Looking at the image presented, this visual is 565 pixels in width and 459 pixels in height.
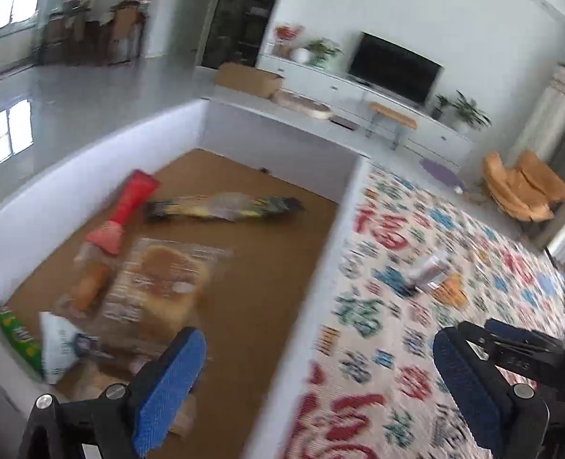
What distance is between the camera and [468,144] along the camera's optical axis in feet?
7.821

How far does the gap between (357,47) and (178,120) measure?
9.093 ft

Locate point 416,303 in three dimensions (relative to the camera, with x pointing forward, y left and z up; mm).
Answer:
(359, -183, -101)

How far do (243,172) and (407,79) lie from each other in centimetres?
272.2

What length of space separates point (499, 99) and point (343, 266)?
303.3 cm

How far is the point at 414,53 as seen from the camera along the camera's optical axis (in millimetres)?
2274

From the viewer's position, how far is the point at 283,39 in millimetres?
2660

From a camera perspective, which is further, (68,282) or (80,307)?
(68,282)

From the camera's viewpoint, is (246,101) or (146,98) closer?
(146,98)

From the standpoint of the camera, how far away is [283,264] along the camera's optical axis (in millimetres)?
354

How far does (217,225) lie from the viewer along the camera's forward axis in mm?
378

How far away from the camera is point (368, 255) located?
1.351 feet

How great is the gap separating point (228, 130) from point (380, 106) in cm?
246.8

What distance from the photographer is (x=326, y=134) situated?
2318 millimetres

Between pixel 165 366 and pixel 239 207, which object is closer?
pixel 165 366

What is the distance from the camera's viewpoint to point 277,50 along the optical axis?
2761 mm

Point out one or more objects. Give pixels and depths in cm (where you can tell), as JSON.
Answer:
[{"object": "wrapped snack", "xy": [427, 271], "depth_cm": 39.1}, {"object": "small white pouch", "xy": [59, 346]}, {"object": "white-walled box", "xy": [333, 254], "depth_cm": 24.8}, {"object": "long dark-and-yellow stick packet", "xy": [219, 208], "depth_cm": 39.9}, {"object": "red packet", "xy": [125, 216], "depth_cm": 33.1}, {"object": "bread bag", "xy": [158, 287], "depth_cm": 22.4}]

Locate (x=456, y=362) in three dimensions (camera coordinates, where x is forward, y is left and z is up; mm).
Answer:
(79, -59, -46)
